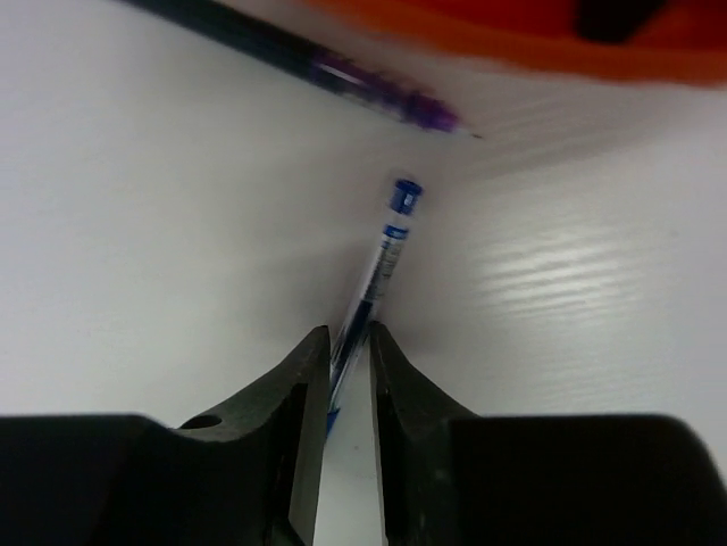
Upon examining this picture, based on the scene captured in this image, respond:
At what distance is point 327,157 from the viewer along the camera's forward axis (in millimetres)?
129

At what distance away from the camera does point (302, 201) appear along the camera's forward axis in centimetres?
13.6

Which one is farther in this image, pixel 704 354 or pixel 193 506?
pixel 704 354

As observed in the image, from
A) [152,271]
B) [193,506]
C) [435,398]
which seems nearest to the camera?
[193,506]

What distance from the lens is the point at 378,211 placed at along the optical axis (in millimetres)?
134

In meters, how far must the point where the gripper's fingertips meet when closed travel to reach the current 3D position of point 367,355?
0.012

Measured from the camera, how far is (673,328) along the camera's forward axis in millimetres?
136

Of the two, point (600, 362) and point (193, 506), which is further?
point (600, 362)

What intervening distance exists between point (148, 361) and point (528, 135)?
6.10 inches

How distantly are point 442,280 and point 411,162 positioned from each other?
0.124ft

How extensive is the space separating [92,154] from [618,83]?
152mm

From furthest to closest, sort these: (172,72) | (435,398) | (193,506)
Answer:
(172,72) > (435,398) > (193,506)

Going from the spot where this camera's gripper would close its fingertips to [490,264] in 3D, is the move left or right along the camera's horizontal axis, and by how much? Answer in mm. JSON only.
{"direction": "right", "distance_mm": 43}

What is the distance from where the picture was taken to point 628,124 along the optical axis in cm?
11.4

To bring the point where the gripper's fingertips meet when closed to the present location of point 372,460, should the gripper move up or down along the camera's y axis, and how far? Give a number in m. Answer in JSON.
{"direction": "down", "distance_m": 0.053}

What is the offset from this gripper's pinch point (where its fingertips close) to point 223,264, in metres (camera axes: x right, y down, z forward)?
(-0.042, -0.023, 0.000)

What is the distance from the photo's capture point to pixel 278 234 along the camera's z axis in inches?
5.58

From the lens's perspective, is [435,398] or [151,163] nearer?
[435,398]

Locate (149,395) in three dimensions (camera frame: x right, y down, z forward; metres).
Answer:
(-0.087, 0.048, 0.180)

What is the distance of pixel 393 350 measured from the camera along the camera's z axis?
116mm

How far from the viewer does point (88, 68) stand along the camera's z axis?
0.423 ft

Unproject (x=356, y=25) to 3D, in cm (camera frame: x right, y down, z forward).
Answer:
(-0.2, -6.3, 11.2)

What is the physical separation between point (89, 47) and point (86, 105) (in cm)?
1.6

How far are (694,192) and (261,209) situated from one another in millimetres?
122

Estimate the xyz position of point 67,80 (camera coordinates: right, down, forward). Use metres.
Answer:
(-0.088, -0.058, 0.131)

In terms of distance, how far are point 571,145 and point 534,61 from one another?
0.024 metres

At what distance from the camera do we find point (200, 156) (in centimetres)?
13.5
